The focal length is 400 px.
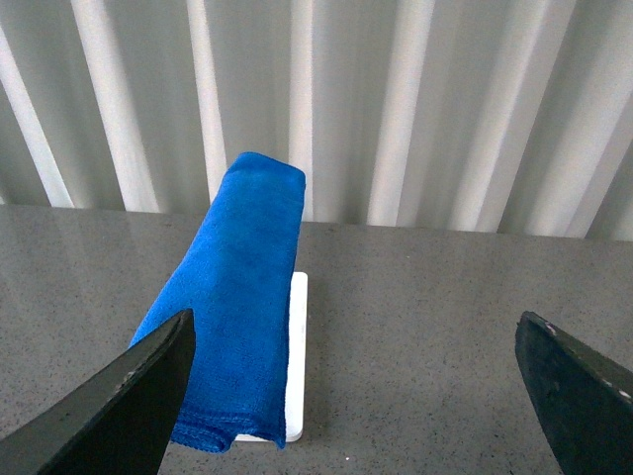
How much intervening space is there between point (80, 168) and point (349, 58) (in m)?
0.497

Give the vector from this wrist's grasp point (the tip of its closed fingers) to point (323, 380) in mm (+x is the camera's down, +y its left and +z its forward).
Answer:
(122, 1, 311)

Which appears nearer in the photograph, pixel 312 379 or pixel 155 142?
pixel 312 379

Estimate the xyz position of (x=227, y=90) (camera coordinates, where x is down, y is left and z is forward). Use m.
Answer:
(-0.225, 0.130, 0.580)

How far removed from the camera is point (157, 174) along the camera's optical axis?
67.5cm

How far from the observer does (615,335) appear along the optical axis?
0.494 meters

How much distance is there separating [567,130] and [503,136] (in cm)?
11.2

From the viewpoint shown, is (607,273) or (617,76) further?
(607,273)

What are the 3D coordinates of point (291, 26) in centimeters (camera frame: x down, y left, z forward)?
(-29.8, 3.4, 53.8)

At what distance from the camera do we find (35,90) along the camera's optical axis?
589 mm

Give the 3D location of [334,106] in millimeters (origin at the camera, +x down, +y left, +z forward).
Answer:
(-208, -28, 597)

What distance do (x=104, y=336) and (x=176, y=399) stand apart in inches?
16.57

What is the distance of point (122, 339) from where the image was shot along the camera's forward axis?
0.447 meters

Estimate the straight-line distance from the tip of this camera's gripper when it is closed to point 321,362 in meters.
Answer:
0.348

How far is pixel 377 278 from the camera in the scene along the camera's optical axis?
1.870 feet

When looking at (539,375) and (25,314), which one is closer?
(539,375)

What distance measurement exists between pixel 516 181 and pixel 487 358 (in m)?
0.358

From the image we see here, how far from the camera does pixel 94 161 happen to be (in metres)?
0.695

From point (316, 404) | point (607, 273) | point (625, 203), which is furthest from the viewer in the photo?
point (625, 203)

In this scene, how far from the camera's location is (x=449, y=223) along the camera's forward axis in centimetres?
72.4

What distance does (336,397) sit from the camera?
15.61 inches

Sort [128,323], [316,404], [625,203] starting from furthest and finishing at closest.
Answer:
[625,203] > [128,323] > [316,404]

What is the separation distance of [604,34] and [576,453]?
662 millimetres

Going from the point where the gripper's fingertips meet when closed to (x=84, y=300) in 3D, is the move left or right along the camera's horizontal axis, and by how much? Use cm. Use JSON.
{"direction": "left", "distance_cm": 30.4}

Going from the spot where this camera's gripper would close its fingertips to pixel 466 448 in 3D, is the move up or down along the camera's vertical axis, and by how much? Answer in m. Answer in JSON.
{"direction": "down", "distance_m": 0.165}

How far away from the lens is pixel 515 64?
552 millimetres

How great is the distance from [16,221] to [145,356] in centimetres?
74.7
